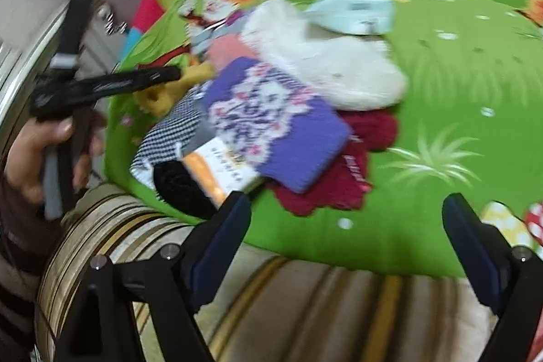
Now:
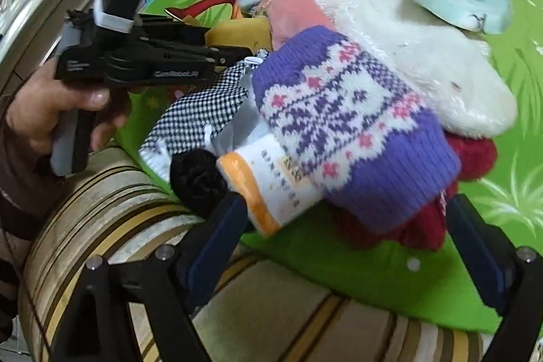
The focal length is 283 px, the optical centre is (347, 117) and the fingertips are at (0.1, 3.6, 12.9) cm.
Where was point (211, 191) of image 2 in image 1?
[183, 186]
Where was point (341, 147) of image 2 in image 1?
[261, 133]
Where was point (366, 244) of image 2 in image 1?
[302, 209]
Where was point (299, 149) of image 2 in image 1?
[235, 140]
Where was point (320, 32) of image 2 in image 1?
[241, 61]
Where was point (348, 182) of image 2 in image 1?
[269, 156]
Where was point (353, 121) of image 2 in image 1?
[268, 115]
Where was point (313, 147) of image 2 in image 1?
[243, 137]
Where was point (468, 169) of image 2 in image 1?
[370, 138]
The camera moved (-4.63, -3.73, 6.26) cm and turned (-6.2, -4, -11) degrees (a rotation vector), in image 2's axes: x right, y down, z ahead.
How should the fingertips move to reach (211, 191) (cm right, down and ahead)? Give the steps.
In image 1: (183, 186)
Lens distortion: large, but it mostly cancels out here
Without the rotation = (183, 186) rotated by (6.2, 4, 11) degrees = (204, 124)
Shift in y = 124 - 191 = -67 px
Pixels from centre = 124 - 117 = 7 px
Depth = (focal length · move down - pixels from centre · move ahead) / shift = (283 · (-3.73) - 7 · 6.26) / (-67) = (-1055.59 - 43.82) / (-67) = -1099.41 / (-67) = 16.4 cm
Right of the camera ≈ -8.9 cm
Down from the camera ≈ 4.8 cm
Offset = (right, down, depth) - fingertips = (-8.9, 4.8, 16.4) - (0.1, 3.6, 12.9) = (-9.0, 1.2, 3.5) cm
Between the fingers? no
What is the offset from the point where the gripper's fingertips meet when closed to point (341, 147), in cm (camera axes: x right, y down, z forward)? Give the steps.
In image 1: (261, 133)
Lens distortion: small
Without the rotation = (261, 133) rotated by (6.2, 4, 11) degrees = (283, 88)
Shift in y = 88 - 147 = -59 px
Pixels from centre = 88 - 117 = -29 px
Depth = (focal length · move down - pixels from centre · move ahead) / shift = (283 · (-3.73) - (-29) · 6.26) / (-59) = (-1055.59 - (-181.54)) / (-59) = -874.05 / (-59) = 14.8 cm
Right of the camera = (x - centre x) · depth / focal length = (341 - 347) · 14.8 / 283 = -0.3 cm
Down from the camera = (y - centre y) · depth / focal length = (147 - 117) · 14.8 / 283 = 1.6 cm
Offset = (right, down, depth) - fingertips = (-0.3, 1.6, 14.8) - (0.1, 3.6, 12.9) = (-0.4, -2.0, 1.9) cm
Between the fingers? no
